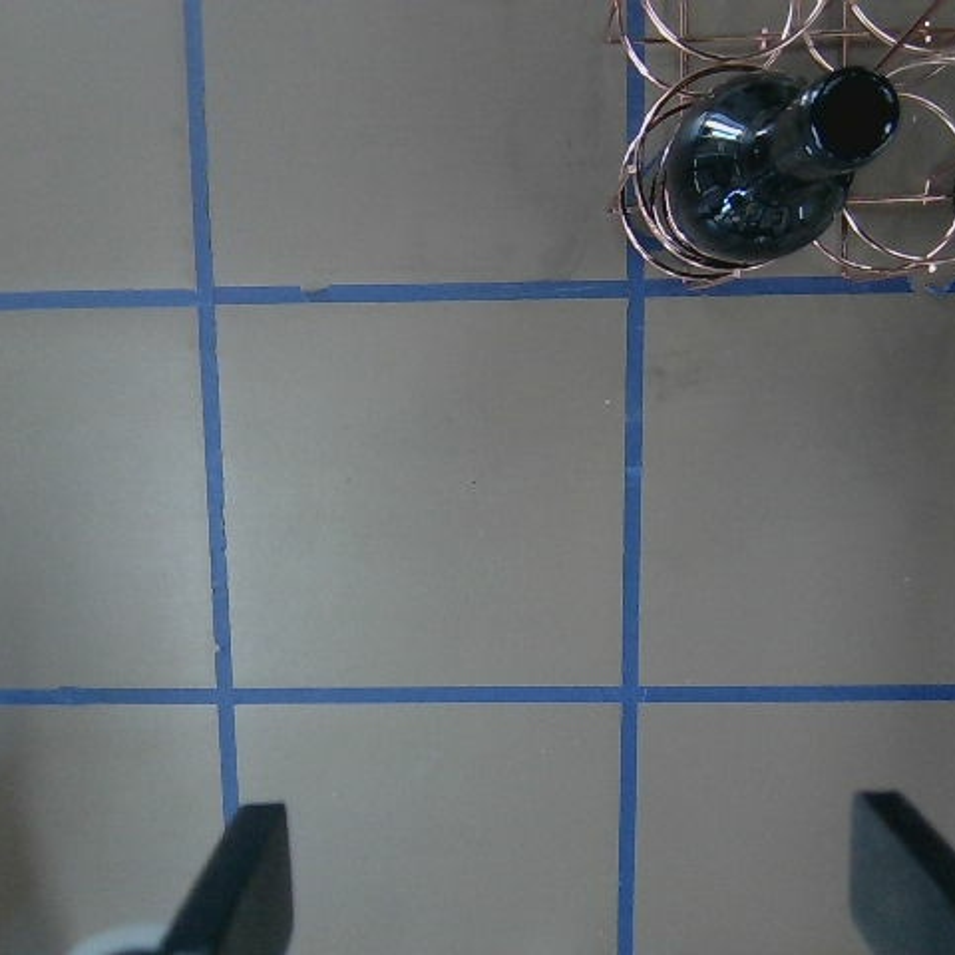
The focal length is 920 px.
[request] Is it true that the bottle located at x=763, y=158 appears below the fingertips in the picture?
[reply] no
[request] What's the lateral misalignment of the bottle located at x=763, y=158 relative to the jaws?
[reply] right by 3.2 inches
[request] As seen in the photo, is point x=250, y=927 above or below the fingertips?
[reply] below
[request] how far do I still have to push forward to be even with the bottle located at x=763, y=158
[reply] approximately 6.8 inches
